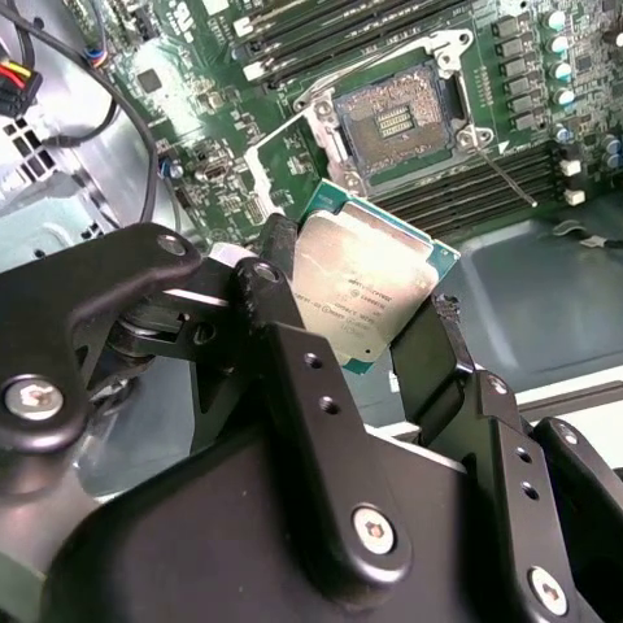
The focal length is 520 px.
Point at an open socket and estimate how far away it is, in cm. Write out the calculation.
Position in the image: (393, 123)
Edge pixels: (321, 146), (464, 90)
Span in pixels = √((464 - 321)² + (146 - 90)²) = 154 px
True span ≈ 8.6 cm
Distance from the camera = focal length × true span / span in pixels = 520 × 8.6 / 154 = 29.0 cm
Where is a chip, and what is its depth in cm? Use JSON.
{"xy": [354, 271], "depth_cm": 14.6}
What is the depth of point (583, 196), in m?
0.304
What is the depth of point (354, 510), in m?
0.064
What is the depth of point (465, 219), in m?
0.330
